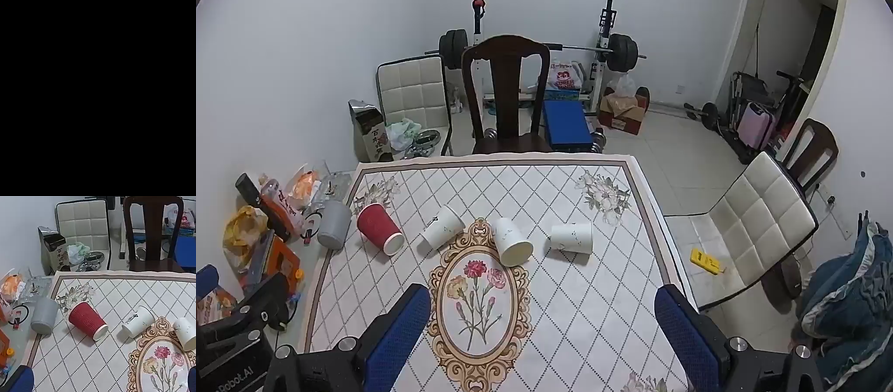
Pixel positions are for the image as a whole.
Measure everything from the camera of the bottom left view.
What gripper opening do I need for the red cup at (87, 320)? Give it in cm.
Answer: 7.5 cm.
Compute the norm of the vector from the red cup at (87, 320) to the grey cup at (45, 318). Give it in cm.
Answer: 13.9 cm.
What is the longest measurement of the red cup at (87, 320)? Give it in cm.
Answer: 12.5 cm.
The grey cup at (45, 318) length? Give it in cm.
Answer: 12.8 cm.
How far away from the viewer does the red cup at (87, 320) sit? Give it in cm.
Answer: 55.6 cm.
